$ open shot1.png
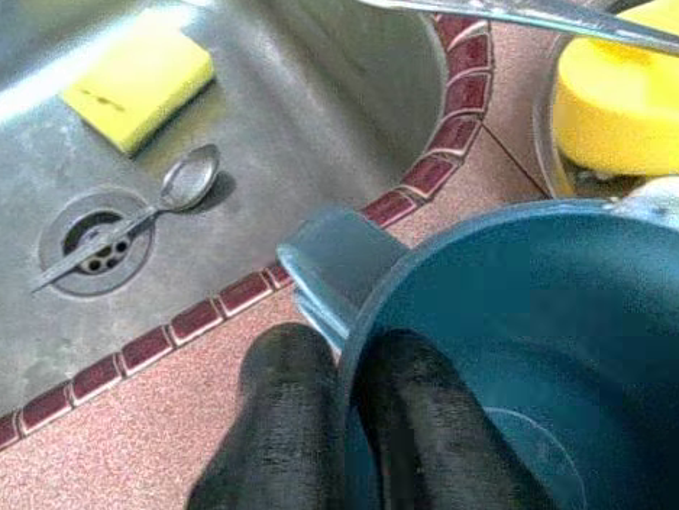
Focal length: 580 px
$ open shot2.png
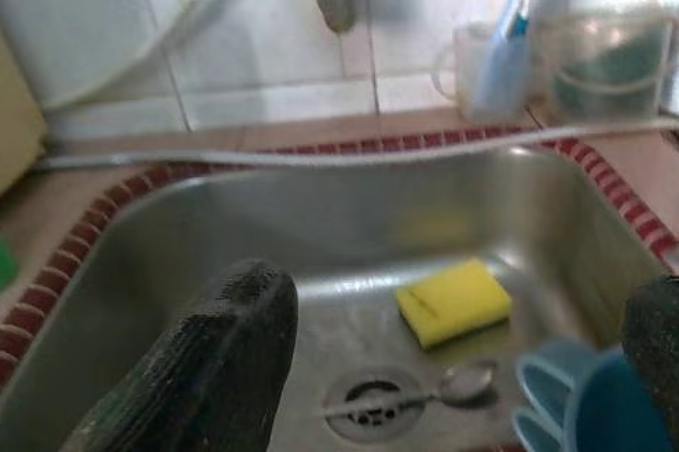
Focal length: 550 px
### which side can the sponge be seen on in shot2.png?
Right.

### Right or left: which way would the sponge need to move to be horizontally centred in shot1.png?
Right.

